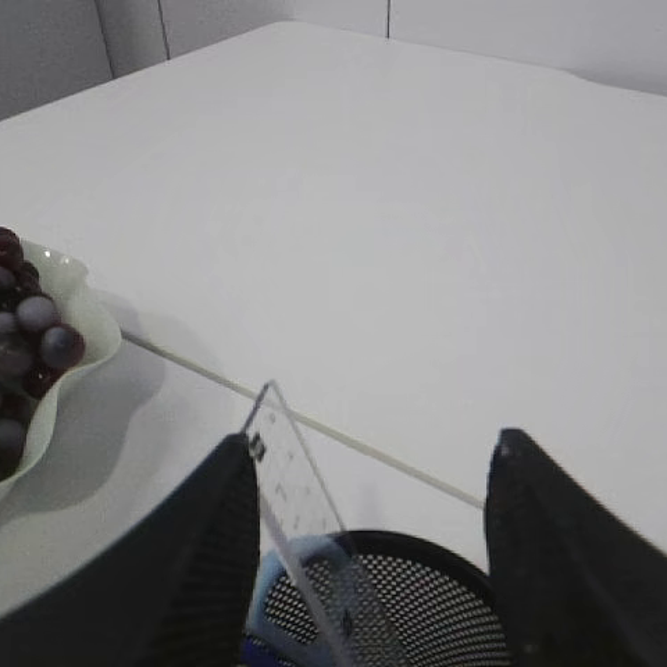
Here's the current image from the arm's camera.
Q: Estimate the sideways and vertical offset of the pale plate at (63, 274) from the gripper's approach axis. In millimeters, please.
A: 157 millimeters to the left, 60 millimeters down
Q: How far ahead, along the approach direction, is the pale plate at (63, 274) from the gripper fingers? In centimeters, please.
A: Approx. 24 centimeters
